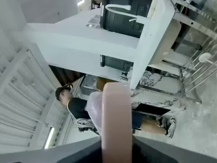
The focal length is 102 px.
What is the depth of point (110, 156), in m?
0.077
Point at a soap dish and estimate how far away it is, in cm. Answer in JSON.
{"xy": [117, 117], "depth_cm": 8.5}
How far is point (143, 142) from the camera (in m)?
0.087
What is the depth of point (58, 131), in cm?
352.5
